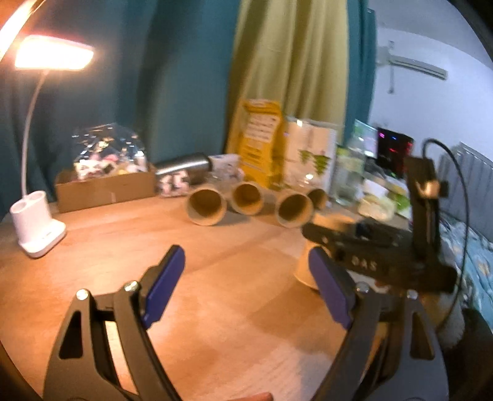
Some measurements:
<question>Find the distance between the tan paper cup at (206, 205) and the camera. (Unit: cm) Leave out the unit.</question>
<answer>36.4</answer>
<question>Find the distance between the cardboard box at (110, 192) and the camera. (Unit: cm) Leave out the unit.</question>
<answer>33.8</answer>
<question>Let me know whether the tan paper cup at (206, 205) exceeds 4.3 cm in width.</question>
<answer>yes</answer>
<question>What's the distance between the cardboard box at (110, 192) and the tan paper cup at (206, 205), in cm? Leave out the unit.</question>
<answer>22.2</answer>
